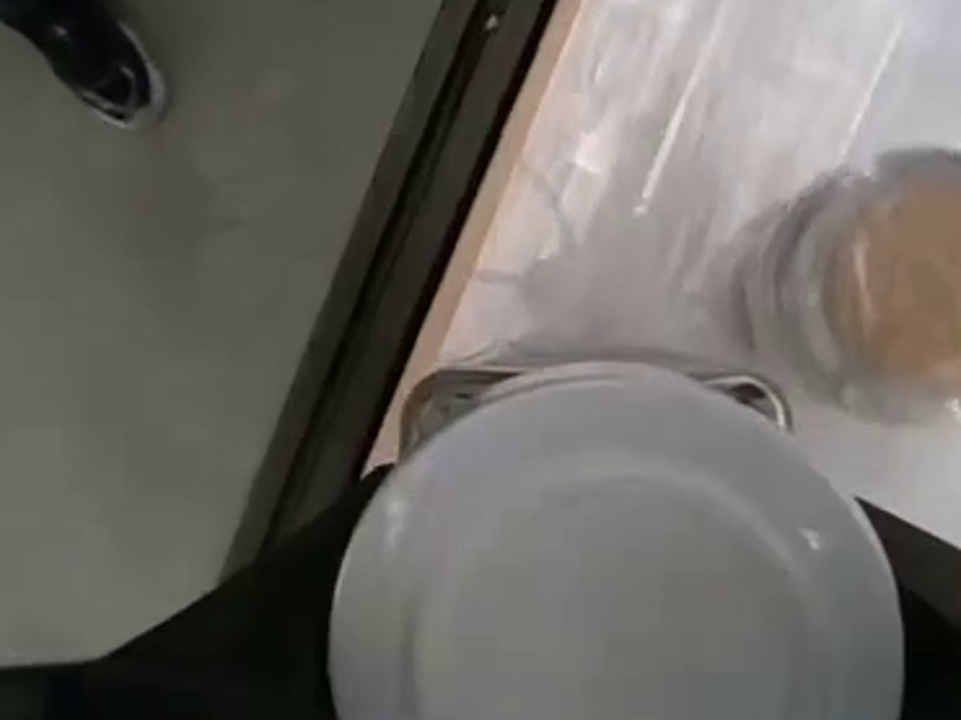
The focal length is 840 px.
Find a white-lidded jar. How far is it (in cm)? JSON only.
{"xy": [615, 599], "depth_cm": 6.7}
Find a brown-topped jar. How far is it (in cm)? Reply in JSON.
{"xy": [920, 288], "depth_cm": 11.6}
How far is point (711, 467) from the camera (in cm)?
6.7
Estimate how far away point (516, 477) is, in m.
0.07
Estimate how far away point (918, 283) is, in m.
0.12
